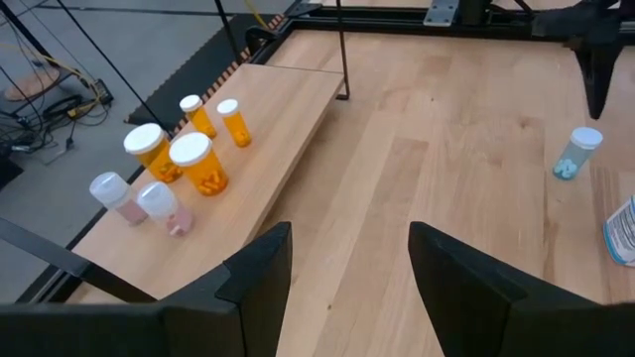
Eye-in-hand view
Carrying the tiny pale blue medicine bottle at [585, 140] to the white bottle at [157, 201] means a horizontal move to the left in the frame.
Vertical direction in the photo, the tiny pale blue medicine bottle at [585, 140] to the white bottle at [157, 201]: down.
